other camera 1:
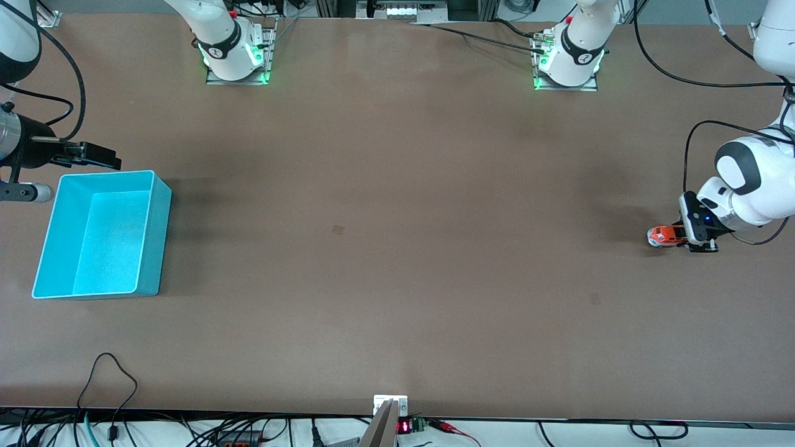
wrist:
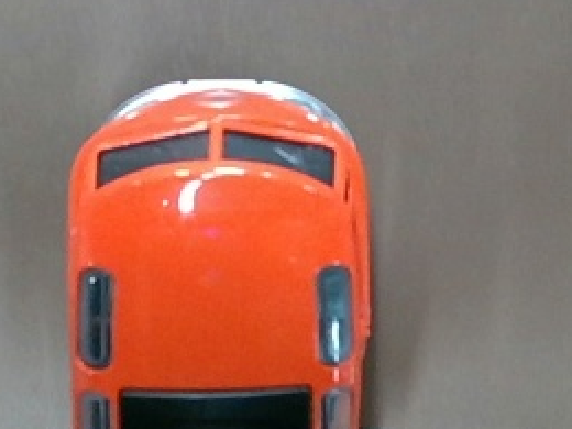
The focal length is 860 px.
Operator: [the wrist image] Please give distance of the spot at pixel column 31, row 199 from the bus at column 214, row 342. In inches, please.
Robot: Straight-line distance, the spot at pixel column 31, row 199 to the bus at column 214, row 342: 2.7 inches.
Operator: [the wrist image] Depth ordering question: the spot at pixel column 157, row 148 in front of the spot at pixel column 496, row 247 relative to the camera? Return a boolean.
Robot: true
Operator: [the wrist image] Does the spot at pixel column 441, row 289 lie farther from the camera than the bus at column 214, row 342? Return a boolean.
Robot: true
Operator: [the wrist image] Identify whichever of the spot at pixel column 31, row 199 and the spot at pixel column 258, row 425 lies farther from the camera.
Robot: Comparing the spot at pixel column 258, row 425 and the spot at pixel column 31, row 199, the more distant object is the spot at pixel column 31, row 199.
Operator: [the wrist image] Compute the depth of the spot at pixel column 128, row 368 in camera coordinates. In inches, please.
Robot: The spot at pixel column 128, row 368 sits 4.8 inches from the camera.
